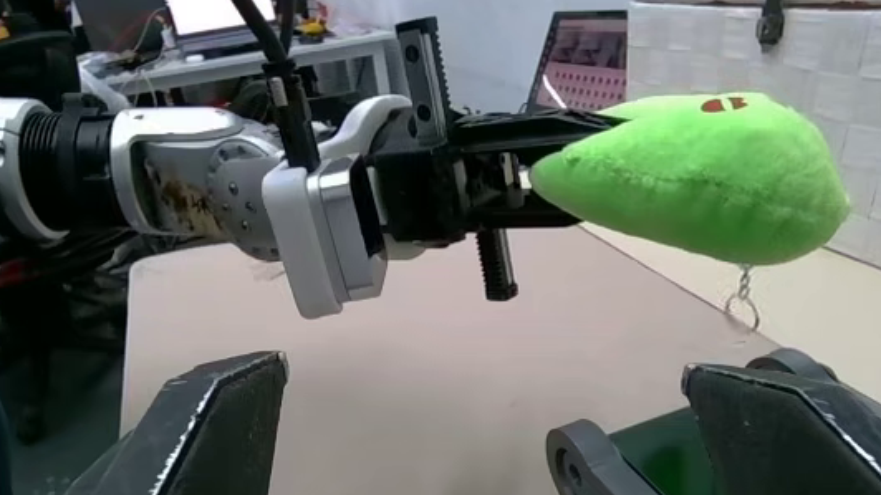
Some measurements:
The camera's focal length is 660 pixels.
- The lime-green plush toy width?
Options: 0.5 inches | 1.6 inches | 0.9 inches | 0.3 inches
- 1.6 inches
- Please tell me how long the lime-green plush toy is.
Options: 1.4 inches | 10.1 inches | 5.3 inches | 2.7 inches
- 2.7 inches
